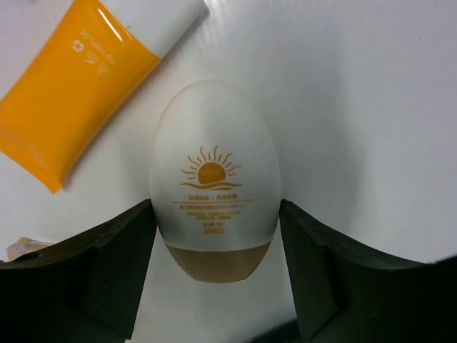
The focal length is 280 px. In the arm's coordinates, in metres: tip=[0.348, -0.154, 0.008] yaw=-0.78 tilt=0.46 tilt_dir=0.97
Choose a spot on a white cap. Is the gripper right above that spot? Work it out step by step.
White cap: at (156, 21)
Where the gripper would land: (218, 206)
Error right in the picture ~ -0.021 m
Error up in the picture ~ 0.087 m
Picture right, in the arm's axes = (cos(yaw), sin(yaw)) = (cos(-0.78), sin(-0.78)) = (0.711, -0.703)
Picture up, in the arm's axes = (-sin(yaw), cos(yaw)) = (0.703, 0.711)
Move = error right * picture right + error up * picture up = -0.021 * (0.711, -0.703) + 0.087 * (0.703, 0.711) = (0.046, 0.077) m
Target = tip + move = (0.348, -0.154) + (0.046, 0.077) = (0.394, -0.077) m
Length of the move = sqrt(0.046**2 + 0.077**2) = 0.090 m
Lined up (within 0.02 m)? 0.090 >= 0.02, so no
